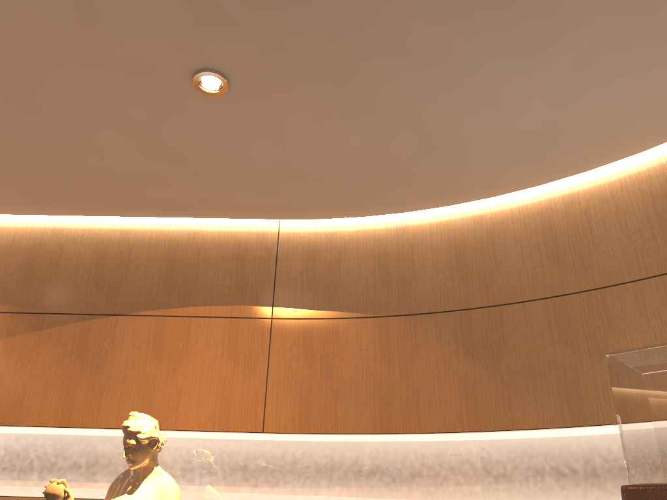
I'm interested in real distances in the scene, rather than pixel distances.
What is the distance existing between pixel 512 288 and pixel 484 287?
0.57 ft

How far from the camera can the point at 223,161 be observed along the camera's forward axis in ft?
11.5

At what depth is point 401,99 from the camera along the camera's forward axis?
2.96 m

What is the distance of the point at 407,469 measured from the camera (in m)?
3.36

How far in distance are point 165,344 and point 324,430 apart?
3.92 ft

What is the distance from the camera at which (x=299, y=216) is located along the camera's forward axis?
4084mm

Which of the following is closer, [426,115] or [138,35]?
[138,35]

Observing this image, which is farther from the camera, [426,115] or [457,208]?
[457,208]

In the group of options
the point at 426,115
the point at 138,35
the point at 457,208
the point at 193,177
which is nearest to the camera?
the point at 138,35

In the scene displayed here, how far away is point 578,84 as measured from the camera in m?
2.82

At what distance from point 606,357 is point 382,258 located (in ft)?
6.09

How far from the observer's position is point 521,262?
3.61 metres

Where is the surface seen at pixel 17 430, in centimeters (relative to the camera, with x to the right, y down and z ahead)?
(-198, 113, 361)

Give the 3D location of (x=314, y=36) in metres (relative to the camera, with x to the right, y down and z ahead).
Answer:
(-0.08, -0.96, 2.60)

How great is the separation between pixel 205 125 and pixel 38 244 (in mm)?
1851

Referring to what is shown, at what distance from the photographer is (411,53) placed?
2.67 meters

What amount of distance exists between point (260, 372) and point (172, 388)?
569 mm

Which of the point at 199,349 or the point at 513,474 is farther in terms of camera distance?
the point at 199,349

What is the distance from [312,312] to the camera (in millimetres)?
3909

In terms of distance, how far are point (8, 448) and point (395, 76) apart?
10.5ft

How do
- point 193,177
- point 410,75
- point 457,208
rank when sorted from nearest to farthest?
point 410,75
point 193,177
point 457,208

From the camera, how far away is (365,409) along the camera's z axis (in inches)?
141

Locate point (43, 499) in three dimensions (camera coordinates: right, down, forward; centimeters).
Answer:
(-172, 148, 343)
